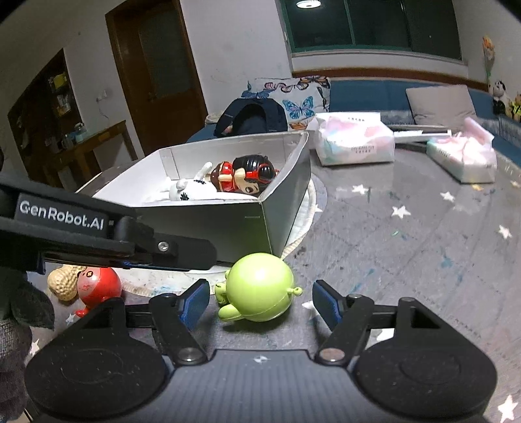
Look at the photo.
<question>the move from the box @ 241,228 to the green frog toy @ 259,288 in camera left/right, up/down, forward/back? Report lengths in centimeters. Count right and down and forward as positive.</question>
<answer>[1.6, 3.4, -6.6]</answer>
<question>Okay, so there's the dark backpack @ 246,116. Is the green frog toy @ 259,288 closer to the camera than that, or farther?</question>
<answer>closer</answer>
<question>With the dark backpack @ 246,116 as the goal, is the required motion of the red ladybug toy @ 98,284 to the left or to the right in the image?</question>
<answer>right</answer>
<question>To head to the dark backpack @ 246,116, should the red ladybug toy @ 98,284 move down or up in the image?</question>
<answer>up</answer>
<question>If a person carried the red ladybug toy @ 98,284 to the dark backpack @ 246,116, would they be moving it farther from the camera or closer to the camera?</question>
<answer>farther</answer>
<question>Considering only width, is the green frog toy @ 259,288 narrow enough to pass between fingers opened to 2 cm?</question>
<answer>no</answer>
